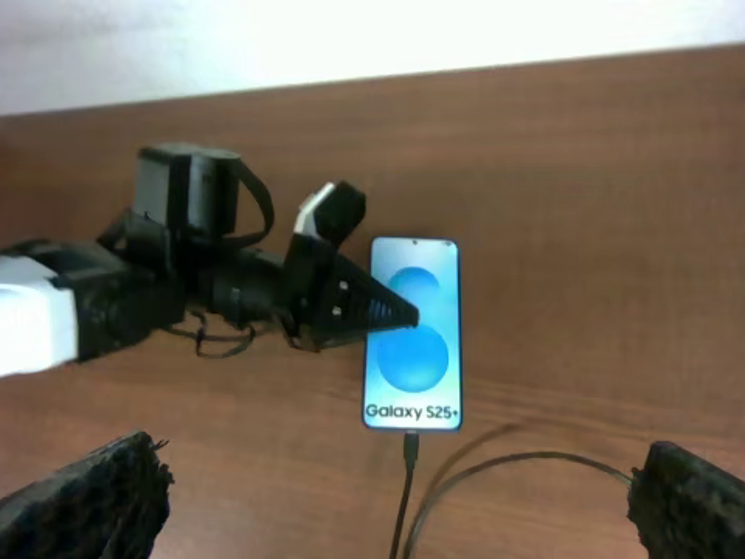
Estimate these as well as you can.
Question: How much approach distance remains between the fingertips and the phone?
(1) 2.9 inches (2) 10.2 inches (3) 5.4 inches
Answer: (2) 10.2 inches

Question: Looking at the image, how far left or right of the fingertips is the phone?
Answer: Right 0.2 inches

